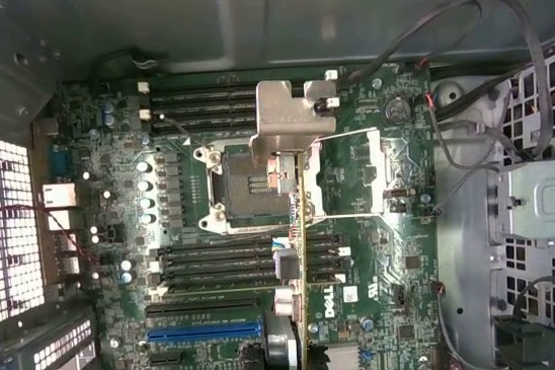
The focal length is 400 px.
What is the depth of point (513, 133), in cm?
31.9
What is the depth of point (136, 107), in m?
0.314
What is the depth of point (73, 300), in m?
0.317
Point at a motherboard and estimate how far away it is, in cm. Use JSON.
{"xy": [185, 224], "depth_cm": 32.3}
